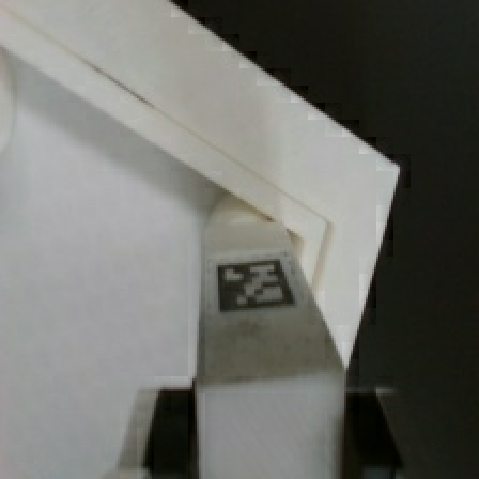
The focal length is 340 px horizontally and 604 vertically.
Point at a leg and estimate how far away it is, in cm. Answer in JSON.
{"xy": [261, 321], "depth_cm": 7.5}
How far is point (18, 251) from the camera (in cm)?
14.6
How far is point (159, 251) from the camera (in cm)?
15.2
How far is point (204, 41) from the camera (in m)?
0.115
